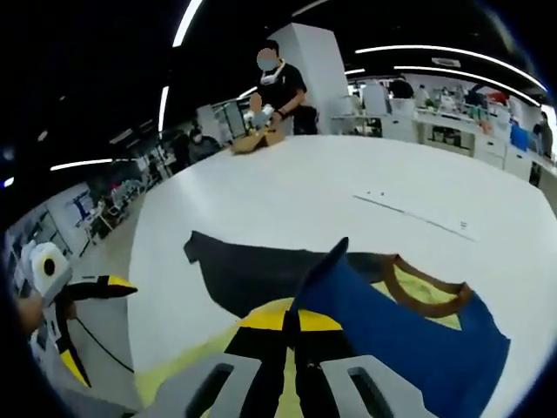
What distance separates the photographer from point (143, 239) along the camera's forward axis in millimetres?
512

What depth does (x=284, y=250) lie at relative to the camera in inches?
12.16

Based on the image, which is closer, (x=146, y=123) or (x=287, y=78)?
(x=287, y=78)

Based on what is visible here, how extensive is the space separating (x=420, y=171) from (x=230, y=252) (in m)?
0.549

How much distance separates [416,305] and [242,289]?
241 mm

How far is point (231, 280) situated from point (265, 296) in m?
0.073

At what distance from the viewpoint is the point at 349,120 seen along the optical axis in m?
2.369

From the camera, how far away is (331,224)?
13.31 inches

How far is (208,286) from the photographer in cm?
28.0

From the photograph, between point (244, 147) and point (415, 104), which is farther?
point (415, 104)

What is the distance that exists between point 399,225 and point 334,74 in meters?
3.310

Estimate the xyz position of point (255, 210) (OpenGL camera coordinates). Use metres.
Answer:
(-0.080, 0.031, -0.452)

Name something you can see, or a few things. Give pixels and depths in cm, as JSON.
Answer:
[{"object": "thin pale strip", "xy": [418, 213], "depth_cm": 29.4}, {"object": "person", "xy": [278, 87], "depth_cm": 110.8}]

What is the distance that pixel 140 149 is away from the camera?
3323 mm

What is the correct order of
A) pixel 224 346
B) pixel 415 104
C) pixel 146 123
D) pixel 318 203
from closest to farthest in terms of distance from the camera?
pixel 224 346, pixel 318 203, pixel 415 104, pixel 146 123

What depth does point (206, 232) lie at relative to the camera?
427 millimetres

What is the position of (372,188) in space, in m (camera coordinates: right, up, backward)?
(0.203, 0.082, -0.404)

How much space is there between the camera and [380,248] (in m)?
0.260
